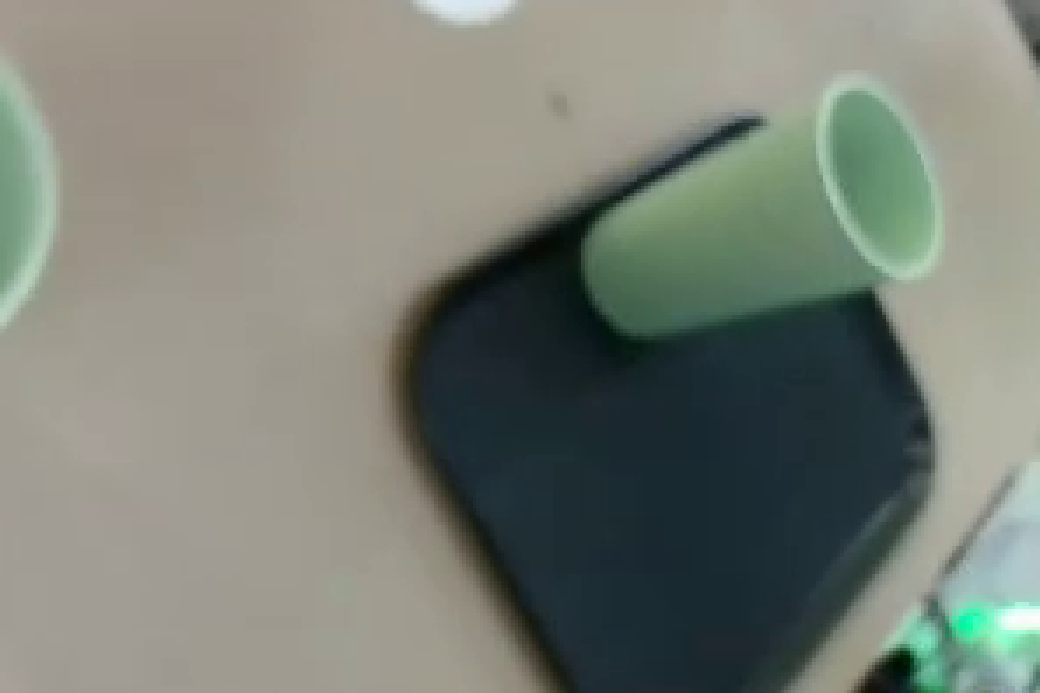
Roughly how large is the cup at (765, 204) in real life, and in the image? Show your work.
Physical size ≈ 17.0 cm
Edge pixels: (584, 248), (934, 164)
Size in the image = √((934 − 584)² + (248 − 164)²) = 360 px
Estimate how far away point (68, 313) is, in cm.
45.0
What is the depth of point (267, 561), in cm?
47.8
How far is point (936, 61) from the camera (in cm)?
92.3
